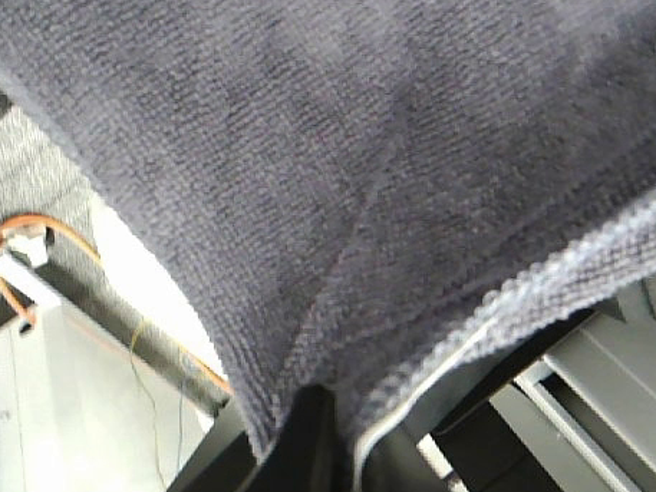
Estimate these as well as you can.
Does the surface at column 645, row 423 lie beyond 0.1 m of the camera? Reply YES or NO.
YES
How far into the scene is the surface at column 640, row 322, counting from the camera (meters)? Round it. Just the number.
0.29
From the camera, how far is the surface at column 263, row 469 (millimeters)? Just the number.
89
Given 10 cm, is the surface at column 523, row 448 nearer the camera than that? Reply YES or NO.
NO
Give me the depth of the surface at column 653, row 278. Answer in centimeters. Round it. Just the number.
27
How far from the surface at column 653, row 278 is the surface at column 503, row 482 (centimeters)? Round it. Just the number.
13
